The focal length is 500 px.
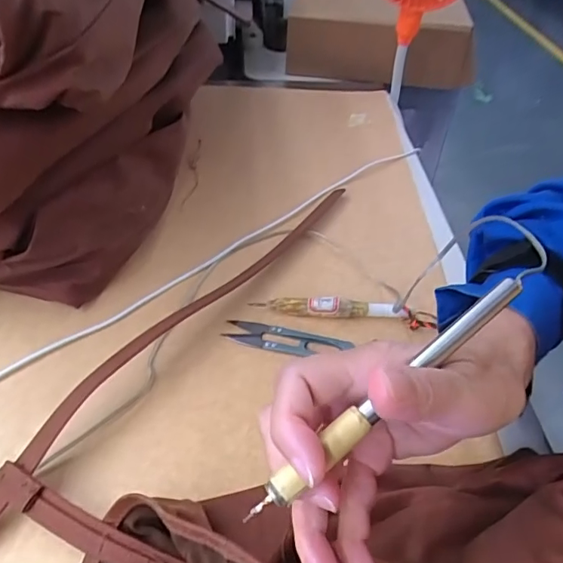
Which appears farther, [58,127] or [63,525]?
[58,127]

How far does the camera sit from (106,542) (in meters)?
0.264

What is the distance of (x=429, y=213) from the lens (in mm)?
518

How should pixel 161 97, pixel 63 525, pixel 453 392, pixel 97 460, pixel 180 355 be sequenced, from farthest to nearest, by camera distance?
pixel 161 97, pixel 180 355, pixel 97 460, pixel 63 525, pixel 453 392

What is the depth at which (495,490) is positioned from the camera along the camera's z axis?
0.867 ft

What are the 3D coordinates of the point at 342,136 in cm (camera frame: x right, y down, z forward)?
(8.3, -19.6, 67.3)

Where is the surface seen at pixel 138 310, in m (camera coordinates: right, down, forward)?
(-0.117, 0.024, 0.405)

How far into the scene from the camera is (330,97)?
2.204ft

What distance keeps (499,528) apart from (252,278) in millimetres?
254

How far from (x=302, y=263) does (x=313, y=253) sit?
18mm

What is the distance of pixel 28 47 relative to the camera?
0.956 feet

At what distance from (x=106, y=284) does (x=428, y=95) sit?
0.617m

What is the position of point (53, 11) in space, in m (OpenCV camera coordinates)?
(-0.137, -0.163, 0.299)

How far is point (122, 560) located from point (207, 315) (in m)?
0.183

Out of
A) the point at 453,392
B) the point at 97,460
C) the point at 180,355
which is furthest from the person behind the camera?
the point at 180,355

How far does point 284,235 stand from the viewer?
48.0cm

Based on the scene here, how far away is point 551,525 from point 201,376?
23.6cm

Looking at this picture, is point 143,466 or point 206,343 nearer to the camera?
point 143,466

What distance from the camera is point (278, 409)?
0.597 ft

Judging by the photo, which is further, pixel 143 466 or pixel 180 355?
pixel 180 355

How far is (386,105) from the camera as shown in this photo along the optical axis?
66.7 cm

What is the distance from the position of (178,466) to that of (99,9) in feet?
1.057

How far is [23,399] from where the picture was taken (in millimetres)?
343
